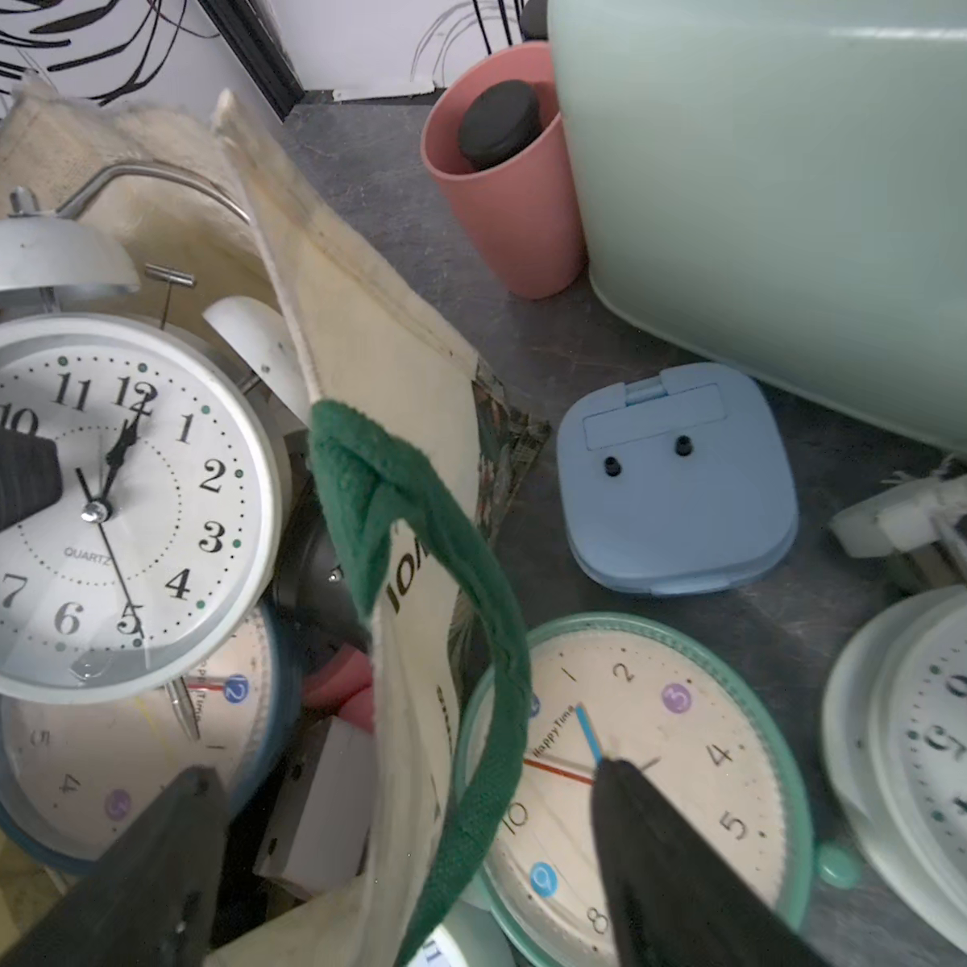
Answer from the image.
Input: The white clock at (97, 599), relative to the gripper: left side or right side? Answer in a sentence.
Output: The answer is left.
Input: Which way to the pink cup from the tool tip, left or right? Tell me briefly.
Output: Confirmed: right.
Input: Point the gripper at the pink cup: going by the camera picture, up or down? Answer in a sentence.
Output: Nudge it up.
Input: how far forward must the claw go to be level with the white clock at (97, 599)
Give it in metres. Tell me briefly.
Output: 0.066 m more.
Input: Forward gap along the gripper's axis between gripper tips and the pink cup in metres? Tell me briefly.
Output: Approximately 0.232 m.
